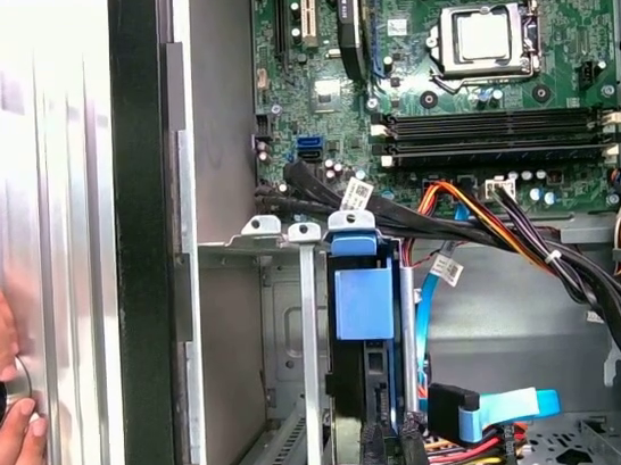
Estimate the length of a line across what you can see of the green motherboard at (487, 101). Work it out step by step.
True size: about 24.4 cm
Edge pixels: (256, 101), (618, 101)
Apparent size = 618 - 256 = 362 px
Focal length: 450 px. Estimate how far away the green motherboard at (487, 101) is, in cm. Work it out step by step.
Distance = focal length * true size / apparent size = 450 * 24.4 / 362 = 30.3 cm
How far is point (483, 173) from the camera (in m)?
0.293
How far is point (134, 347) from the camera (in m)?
0.155
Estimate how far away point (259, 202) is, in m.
0.301
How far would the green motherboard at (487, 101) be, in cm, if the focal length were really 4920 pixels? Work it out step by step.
Distance = focal length * true size / apparent size = 4920 * 24.4 / 362 = 331.6 cm
